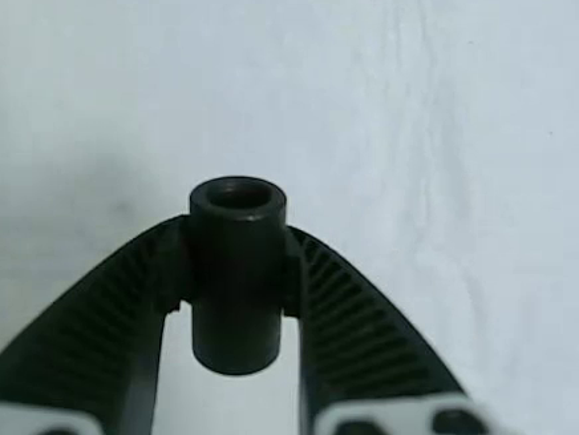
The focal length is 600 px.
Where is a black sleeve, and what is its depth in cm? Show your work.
Position in the image: (237, 291)
Edges: (238, 177), (247, 374)
Size in pixels = √((247 − 238)² + (374 − 177)²) = 197 px
Real size ≈ 4.3 cm
Distance from the camera = focal length × real size / size in pixels = 600 × 4.3 / 197 = 13.1 cm
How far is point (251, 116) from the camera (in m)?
0.19
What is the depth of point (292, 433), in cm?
16.6
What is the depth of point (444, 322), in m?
0.17
